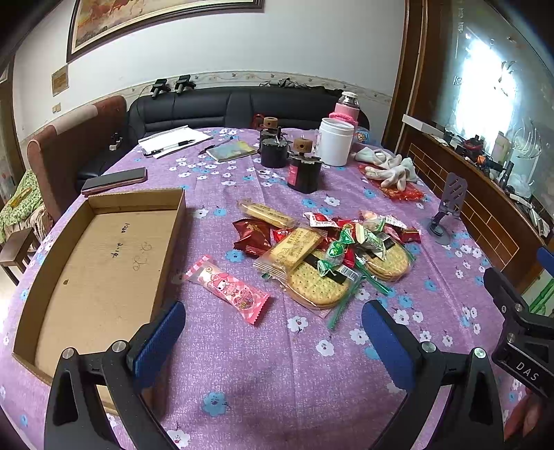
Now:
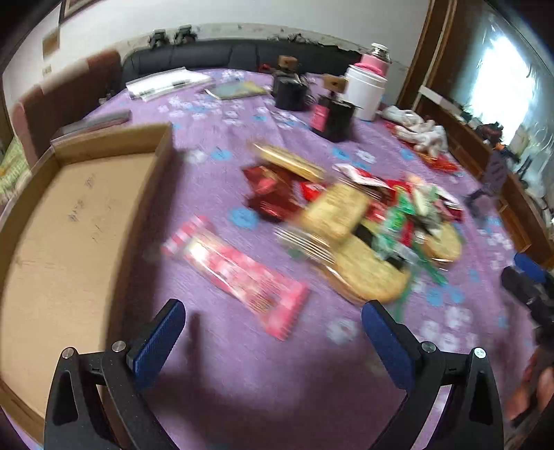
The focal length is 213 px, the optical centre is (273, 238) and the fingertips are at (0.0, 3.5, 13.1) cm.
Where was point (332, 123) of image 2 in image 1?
[302, 179]
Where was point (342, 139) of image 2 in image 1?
[312, 190]
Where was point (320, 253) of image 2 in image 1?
[280, 274]
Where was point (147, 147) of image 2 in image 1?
[168, 205]
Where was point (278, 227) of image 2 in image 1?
[256, 261]
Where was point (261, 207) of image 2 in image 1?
[246, 249]
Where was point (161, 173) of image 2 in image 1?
[180, 225]
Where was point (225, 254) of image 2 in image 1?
[223, 277]
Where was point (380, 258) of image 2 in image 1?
[322, 276]
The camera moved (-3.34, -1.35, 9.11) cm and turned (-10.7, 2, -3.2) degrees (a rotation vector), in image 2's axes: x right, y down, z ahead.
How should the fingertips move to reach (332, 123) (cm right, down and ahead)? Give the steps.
Same point in image 1: (302, 179)
Lens distortion: too large to triangulate
Estimated depth ≈ 24.9 cm
Right of the camera ≈ 7.9 cm
Down from the camera ≈ -15.5 cm
Offset = (right, down, depth) - fingertips = (7.9, -15.5, 24.9) - (0.0, 3.5, 13.1) = (7.9, -19.0, 11.8) cm
Between the fingers? no
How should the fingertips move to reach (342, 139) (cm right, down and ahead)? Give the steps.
Same point in image 1: (312, 190)
Lens distortion: too large to triangulate
Estimated depth ≈ 27.0 cm
Right of the camera ≈ 9.9 cm
Down from the camera ≈ -14.2 cm
Offset = (right, down, depth) - fingertips = (9.9, -14.2, 27.0) - (0.0, 3.5, 13.1) = (9.9, -17.7, 13.9) cm
Between the fingers? no
